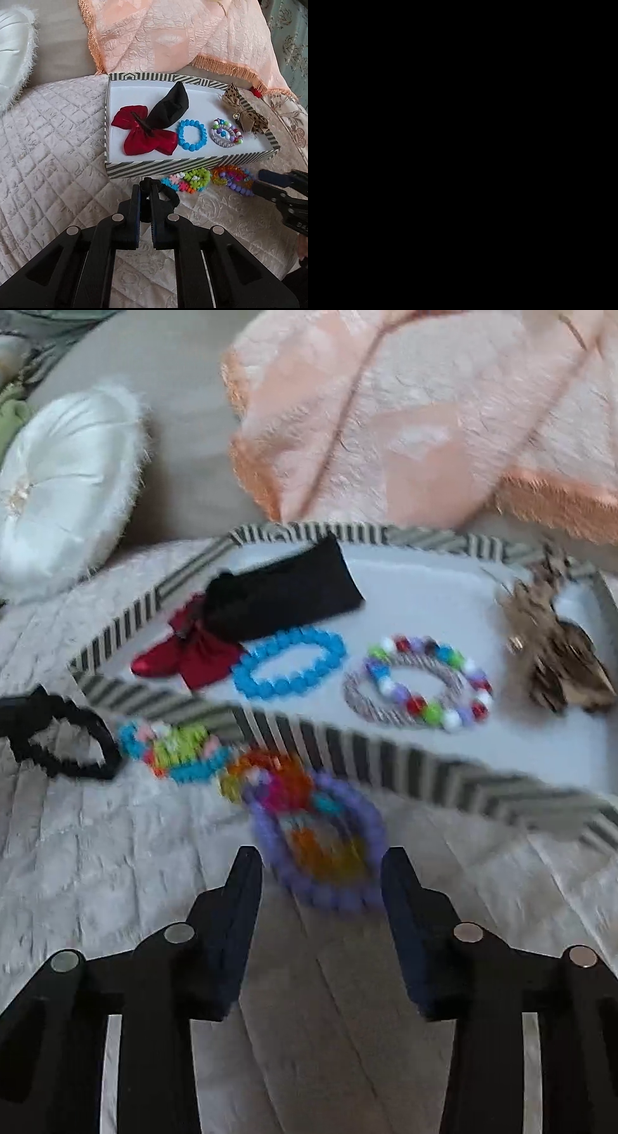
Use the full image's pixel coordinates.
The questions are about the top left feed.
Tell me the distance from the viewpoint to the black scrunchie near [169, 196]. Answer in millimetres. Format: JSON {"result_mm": 154}
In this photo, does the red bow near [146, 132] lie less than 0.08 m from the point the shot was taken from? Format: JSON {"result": false}
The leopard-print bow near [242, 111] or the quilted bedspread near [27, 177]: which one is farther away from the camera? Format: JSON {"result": "leopard-print bow"}
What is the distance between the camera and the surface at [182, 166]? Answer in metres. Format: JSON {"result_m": 0.170}
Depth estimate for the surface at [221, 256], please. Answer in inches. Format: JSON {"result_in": 1.9}
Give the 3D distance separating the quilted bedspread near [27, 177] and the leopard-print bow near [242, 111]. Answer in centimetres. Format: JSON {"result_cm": 40.8}
